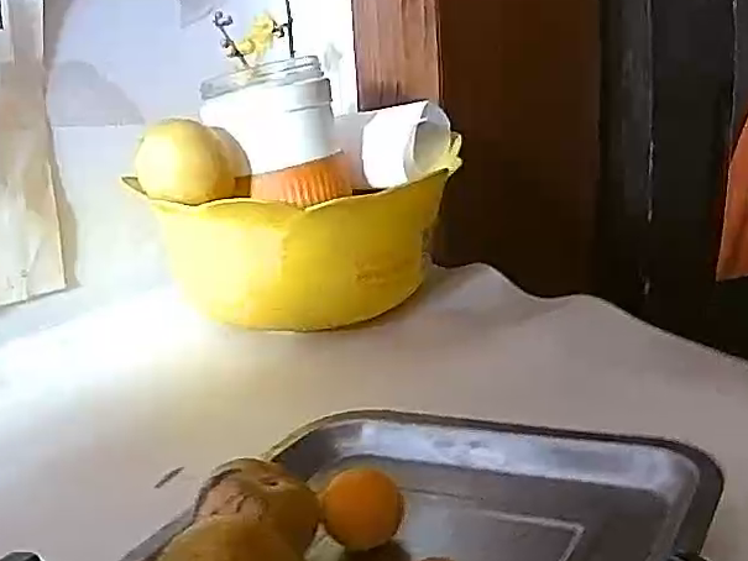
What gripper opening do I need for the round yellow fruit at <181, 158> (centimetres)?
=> The breadth of the round yellow fruit at <181, 158> is about 5.5 centimeters.
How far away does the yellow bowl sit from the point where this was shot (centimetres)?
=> Looking through the camera, the yellow bowl is about 52.7 centimeters away.
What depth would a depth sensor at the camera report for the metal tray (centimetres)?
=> The metal tray sits 35.0 centimeters from the camera.
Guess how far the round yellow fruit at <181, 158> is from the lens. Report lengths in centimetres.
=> In camera coordinates, the round yellow fruit at <181, 158> has a depth of 50.9 centimeters.
